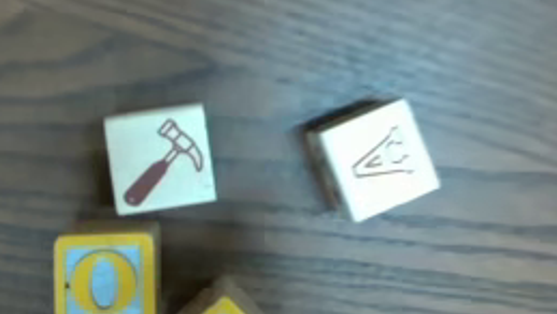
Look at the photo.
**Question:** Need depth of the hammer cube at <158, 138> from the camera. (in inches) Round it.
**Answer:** 8 inches

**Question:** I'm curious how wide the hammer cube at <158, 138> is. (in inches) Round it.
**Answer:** 1 inch

